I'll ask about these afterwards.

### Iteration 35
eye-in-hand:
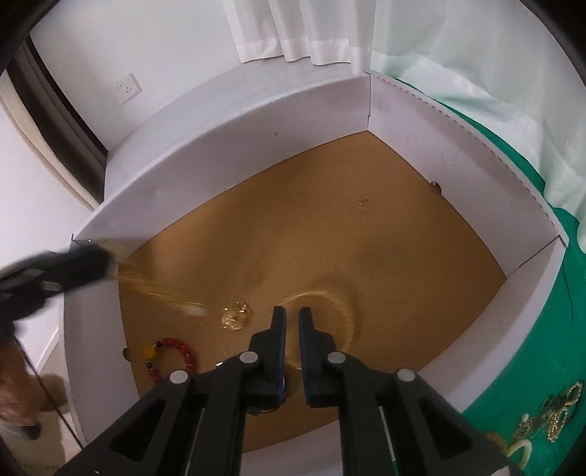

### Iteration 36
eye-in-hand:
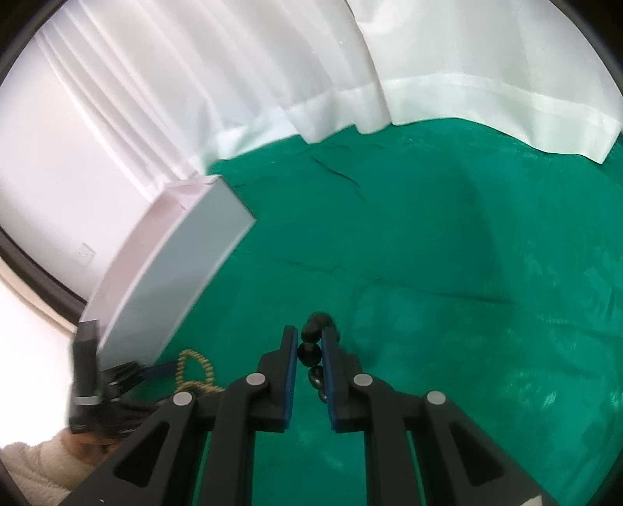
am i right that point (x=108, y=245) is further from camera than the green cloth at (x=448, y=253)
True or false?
True.
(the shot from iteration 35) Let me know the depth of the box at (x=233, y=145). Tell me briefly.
240 mm, roughly.
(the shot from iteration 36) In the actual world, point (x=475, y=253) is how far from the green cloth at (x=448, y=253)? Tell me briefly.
approx 29 mm
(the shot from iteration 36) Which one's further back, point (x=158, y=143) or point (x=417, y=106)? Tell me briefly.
It would be point (x=158, y=143).
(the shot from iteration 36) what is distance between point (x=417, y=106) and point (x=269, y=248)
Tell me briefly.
It's about 359 mm.
